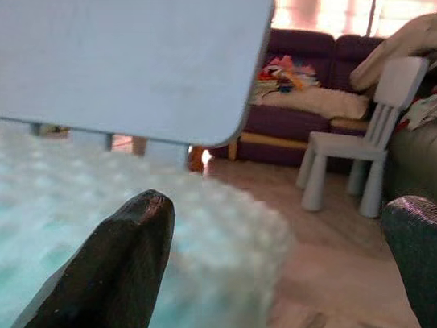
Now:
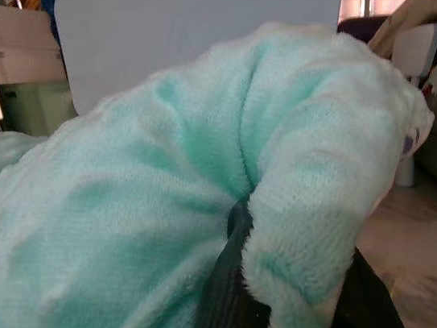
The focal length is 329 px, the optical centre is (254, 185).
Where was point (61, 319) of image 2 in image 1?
out of view
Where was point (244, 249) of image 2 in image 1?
out of view
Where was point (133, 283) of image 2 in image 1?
out of view
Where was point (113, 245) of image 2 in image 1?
out of view
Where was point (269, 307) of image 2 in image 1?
out of view
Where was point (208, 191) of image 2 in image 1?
out of view
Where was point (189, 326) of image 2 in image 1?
out of view
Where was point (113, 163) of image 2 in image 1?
out of view
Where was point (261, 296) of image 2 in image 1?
out of view
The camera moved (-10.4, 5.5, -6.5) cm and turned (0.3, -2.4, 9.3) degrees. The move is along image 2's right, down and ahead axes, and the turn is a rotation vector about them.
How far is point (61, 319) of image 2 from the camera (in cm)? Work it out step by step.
Same point in image 1: out of view, so can't triangulate
Depth by eye ~ 6.7 cm
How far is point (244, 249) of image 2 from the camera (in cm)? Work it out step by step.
Same point in image 1: out of view, so can't triangulate
Depth by eye ~ 6.2 cm
